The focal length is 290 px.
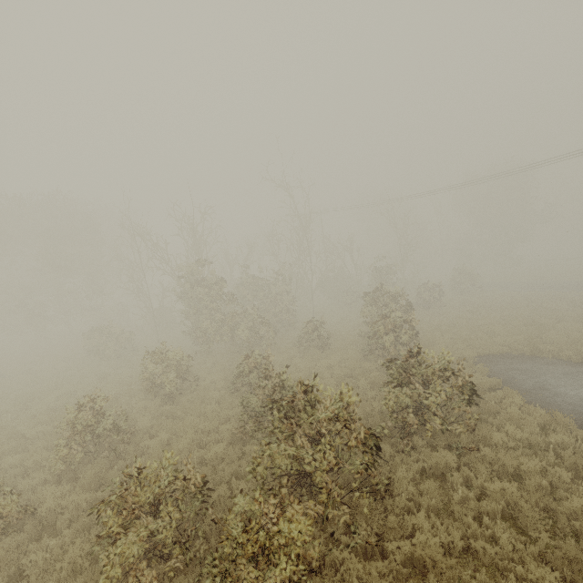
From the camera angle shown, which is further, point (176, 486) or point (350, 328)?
point (350, 328)

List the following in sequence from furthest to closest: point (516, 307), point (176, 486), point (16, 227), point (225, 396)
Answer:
1. point (16, 227)
2. point (516, 307)
3. point (225, 396)
4. point (176, 486)

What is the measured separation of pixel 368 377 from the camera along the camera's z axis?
40.1 feet

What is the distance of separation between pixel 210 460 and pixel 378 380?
23.4 feet

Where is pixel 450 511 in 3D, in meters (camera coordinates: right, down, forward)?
(3.56, 4.93, 6.54)

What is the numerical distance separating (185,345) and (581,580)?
2176 cm

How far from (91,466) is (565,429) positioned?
13.7 meters

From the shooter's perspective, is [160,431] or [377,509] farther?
[160,431]

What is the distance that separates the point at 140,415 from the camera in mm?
11508

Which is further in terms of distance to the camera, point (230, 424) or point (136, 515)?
point (230, 424)

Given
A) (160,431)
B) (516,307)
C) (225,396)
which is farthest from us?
(516,307)

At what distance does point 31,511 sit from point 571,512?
40.0 ft

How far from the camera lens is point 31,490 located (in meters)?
8.65

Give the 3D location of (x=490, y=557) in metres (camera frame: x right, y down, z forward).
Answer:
(3.69, 4.92, 5.40)

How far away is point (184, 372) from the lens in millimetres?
13555

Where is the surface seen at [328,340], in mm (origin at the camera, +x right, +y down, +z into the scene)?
(2278, 3009, 18000)

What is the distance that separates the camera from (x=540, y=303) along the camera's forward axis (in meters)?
23.2

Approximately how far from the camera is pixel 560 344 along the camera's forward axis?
14.2m

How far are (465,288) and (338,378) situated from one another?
24.1 m

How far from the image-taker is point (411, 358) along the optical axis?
8.40m

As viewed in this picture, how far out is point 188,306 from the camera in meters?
19.2

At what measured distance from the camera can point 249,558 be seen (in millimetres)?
4672
